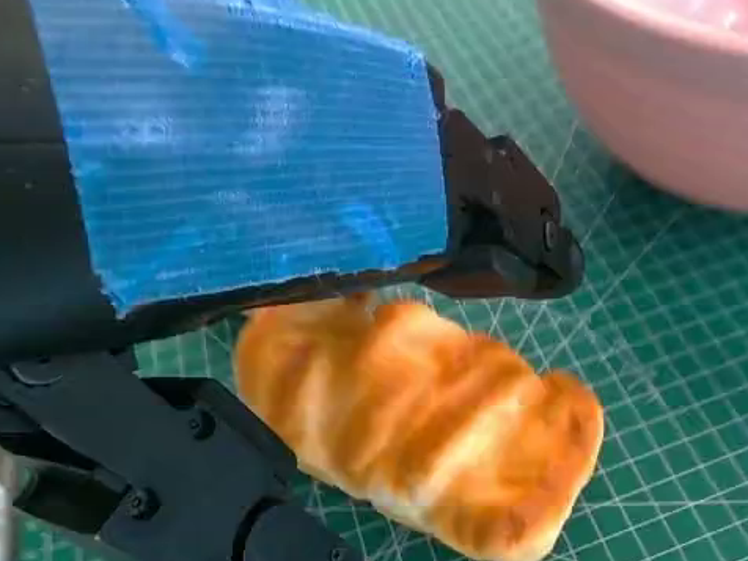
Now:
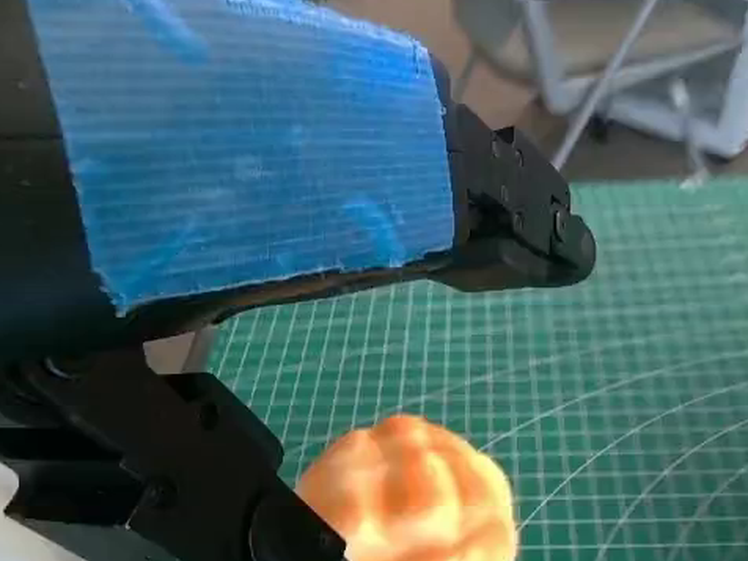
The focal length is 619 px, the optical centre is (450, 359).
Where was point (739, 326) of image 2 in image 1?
[511, 35]
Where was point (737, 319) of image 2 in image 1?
[509, 31]
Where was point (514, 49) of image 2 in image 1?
out of view
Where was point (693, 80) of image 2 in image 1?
out of view
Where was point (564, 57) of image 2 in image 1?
out of view
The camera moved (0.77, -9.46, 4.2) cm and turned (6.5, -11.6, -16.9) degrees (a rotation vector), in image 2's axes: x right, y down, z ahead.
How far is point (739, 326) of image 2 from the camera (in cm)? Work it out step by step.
Match in image 1: (511, 35)
Lens distortion: small
With the camera's turn undone = (511, 35) rotated by (-6.5, 11.6, 16.9) degrees = (718, 154)
Disparity in y = 154 - 326 = -172 px
Pixels from centre = 154 - 359 = -205 px
Depth = (focal length * move down - pixels from centre * move ahead) / disparity = (619 * (-9.46) - (-205) * 4.2) / (-172) = (-5855.74 - (-861)) / (-172) = -4994.74 / (-172) = 29.0 cm
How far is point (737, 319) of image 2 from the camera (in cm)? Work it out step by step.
Match in image 1: (509, 31)
Lens distortion: small
With the camera's turn undone = (509, 31) rotated by (-6.5, 11.6, 16.9) degrees = (717, 150)
Disparity in y = 150 - 319 = -169 px
Pixels from centre = 150 - 359 = -209 px
Depth = (focal length * move down - pixels from centre * move ahead) / disparity = (619 * (-9.46) - (-209) * 4.2) / (-169) = (-5855.74 - (-877.8)) / (-169) = -4977.94 / (-169) = 29.5 cm
